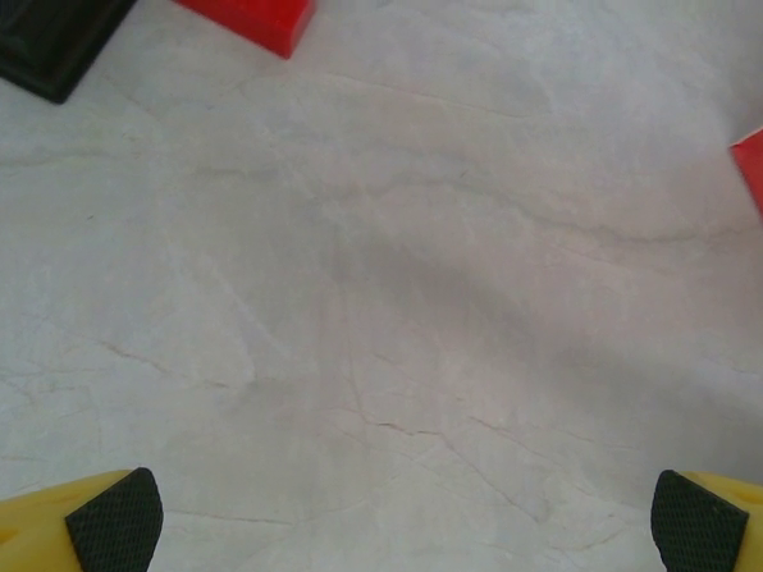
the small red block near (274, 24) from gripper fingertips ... 207mm.
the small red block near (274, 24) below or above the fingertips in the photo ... Above.
